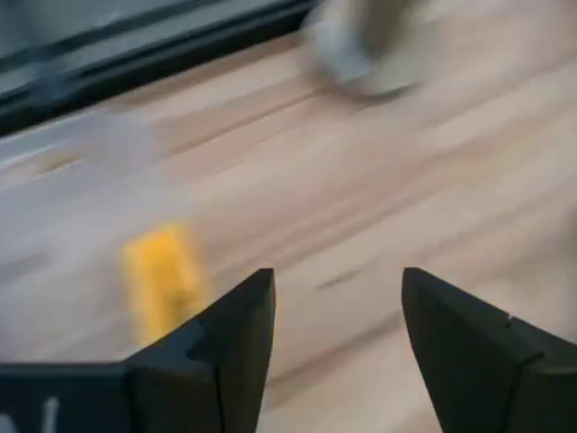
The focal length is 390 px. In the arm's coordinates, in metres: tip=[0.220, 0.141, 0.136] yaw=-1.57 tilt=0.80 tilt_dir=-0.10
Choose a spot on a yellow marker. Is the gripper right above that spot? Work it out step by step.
Yellow marker: at (164, 275)
Going straight down, the gripper lands at: (299, 353)
Offset right in the image ≈ -0.082 m
Offset up in the image ≈ 0.041 m
Image right, in the arm's axes = (cos(yaw), sin(yaw)) = (cos(-1.57), sin(-1.57)) = (0.001, -1.000)
Image up, in the arm's axes = (-sin(yaw), cos(yaw)) = (1.000, 0.001)
Move = offset right × image right + offset up × image up = -0.082 × (0.001, -1.000) + 0.041 × (1.000, 0.001) = (0.041, 0.082) m
New position = tip + move = (0.220, 0.141) + (0.041, 0.082) = (0.261, 0.223) m
Distance to move = √(0.041² + 0.082²) = 0.092 m
Lined up (within 0.02 m)? 0.092 ≥ 0.02, so no
